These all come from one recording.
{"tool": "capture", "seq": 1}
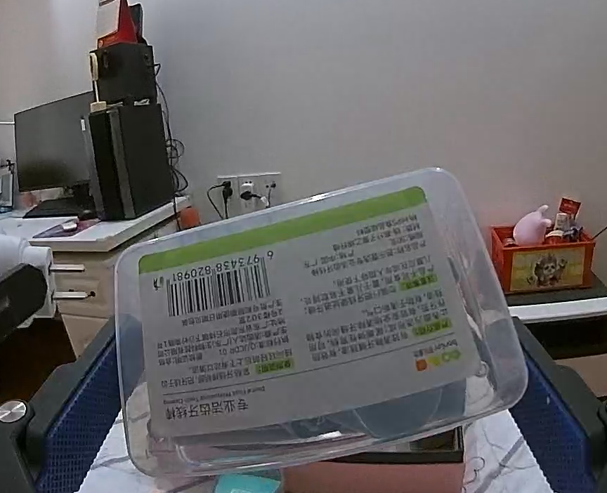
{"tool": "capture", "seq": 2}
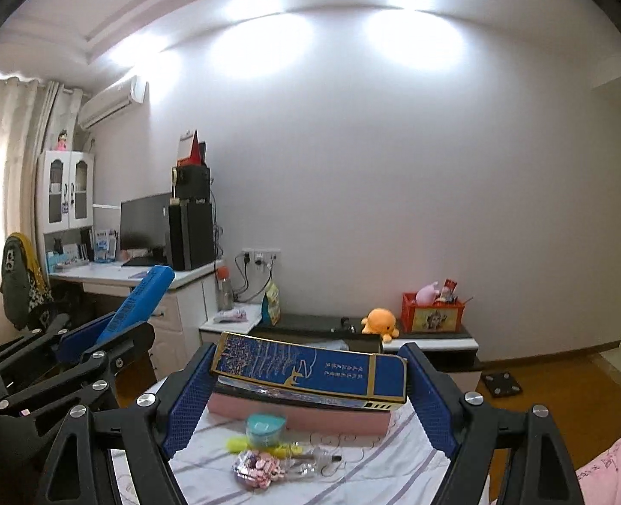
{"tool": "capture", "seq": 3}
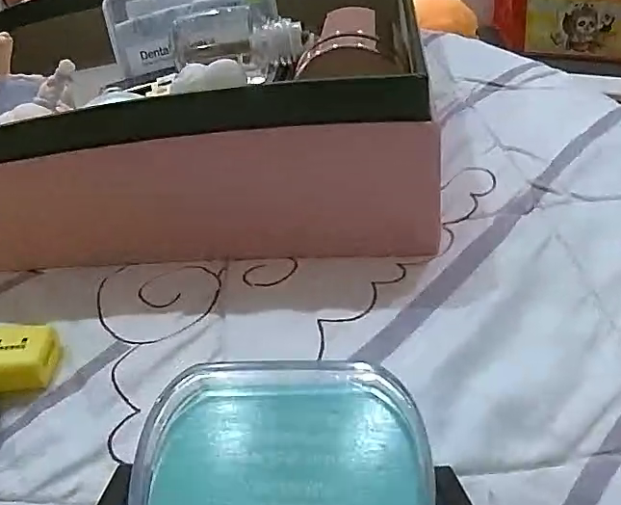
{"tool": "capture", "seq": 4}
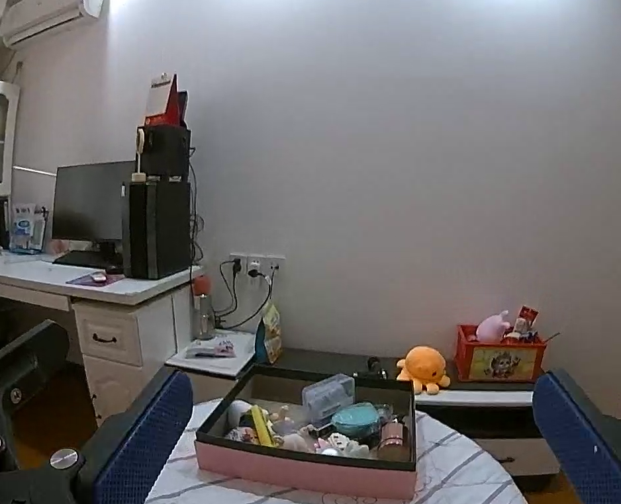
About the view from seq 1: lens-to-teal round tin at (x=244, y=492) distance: 1.0 feet.
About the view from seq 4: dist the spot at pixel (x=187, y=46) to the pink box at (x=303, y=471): 6.0 feet.
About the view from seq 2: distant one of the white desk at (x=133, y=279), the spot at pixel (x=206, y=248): The spot at pixel (x=206, y=248).
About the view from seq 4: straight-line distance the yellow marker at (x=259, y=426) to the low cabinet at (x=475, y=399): 3.3 feet.
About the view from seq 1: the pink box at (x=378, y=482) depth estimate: 1.0 feet.
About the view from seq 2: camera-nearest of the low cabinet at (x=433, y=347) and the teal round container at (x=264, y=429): The teal round container.
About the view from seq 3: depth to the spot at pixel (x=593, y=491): 0.4 feet.
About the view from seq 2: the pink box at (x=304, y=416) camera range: 1.0 feet.
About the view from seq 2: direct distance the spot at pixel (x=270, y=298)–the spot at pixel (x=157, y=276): 3.9 feet.
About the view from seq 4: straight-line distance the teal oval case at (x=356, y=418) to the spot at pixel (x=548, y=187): 4.4 feet.
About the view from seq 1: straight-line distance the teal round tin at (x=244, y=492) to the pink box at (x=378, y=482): 0.3 feet.
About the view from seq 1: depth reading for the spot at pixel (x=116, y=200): 4.3 feet.
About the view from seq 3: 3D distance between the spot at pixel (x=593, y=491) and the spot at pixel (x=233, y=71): 0.5 feet.
